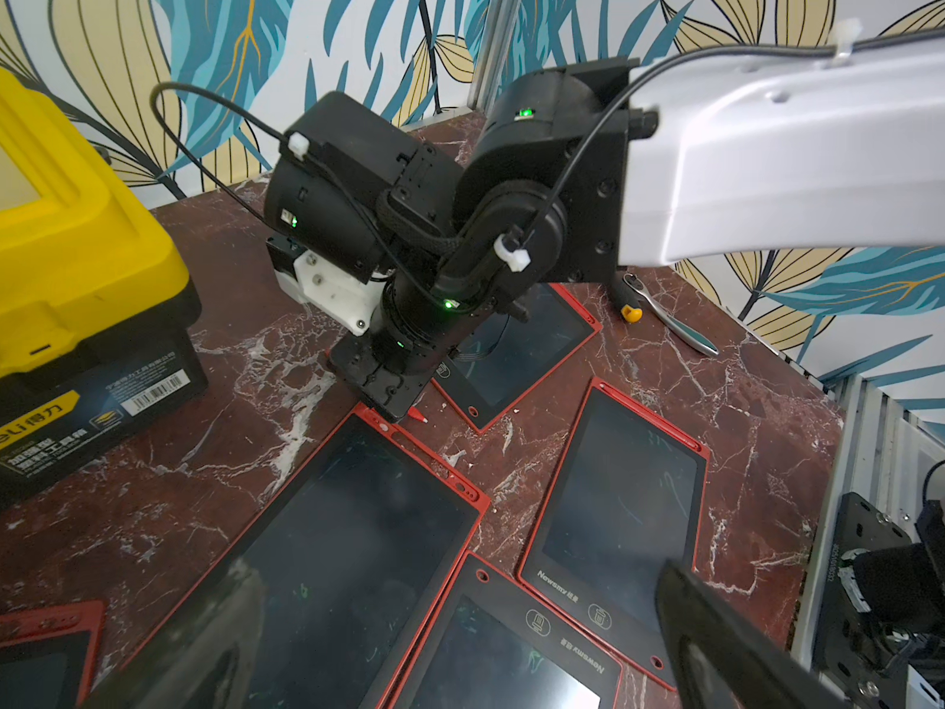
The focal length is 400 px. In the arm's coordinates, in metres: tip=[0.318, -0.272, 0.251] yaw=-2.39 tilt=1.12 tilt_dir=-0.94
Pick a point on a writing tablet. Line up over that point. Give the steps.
Writing tablet: at (508, 355)
Going straight down, the gripper lands at: (374, 635)
Gap right in the image ≈ 0.114 m
Gap up in the image ≈ 0.239 m
Image right, in the arm's axes = (cos(yaw), sin(yaw)) = (cos(-2.39), sin(-2.39)) = (-0.731, -0.683)
Image up, in the arm's axes = (-sin(yaw), cos(yaw)) = (0.683, -0.731)
Move = gap right × image right + gap up × image up = 0.114 × (-0.731, -0.683) + 0.239 × (0.683, -0.731) = (0.080, -0.253) m
New position = tip + move = (0.318, -0.272) + (0.080, -0.253) = (0.398, -0.525) m
Length of the move = √(0.080² + (-0.253)²) = 0.265 m
Lined up before moving (within 0.02 m)? 0.265 ≥ 0.02, so no
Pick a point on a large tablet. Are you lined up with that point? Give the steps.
Large tablet: at (619, 515)
Going straight down, the gripper lands at: (374, 635)
Gap right in the image ≈ 0.212 m
Gap up in the image ≈ 0.089 m
Image right, in the arm's axes = (cos(yaw), sin(yaw)) = (cos(-2.39), sin(-2.39)) = (-0.731, -0.683)
Image up, in the arm's axes = (-sin(yaw), cos(yaw)) = (0.683, -0.731)
Move = gap right × image right + gap up × image up = 0.212 × (-0.731, -0.683) + 0.089 × (0.683, -0.731) = (-0.094, -0.210) m
New position = tip + move = (0.318, -0.272) + (-0.094, -0.210) = (0.224, -0.482) m
Length of the move = √((-0.094)² + (-0.210)²) = 0.230 m
Lined up (within 0.02 m)? 0.230 ≥ 0.02, so no
